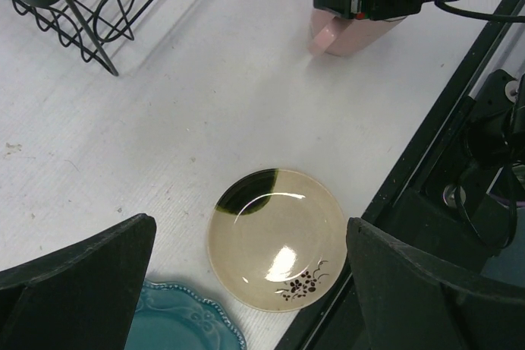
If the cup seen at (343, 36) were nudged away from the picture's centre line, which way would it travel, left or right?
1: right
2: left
1
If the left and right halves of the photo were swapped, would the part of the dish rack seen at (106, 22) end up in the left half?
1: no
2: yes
1
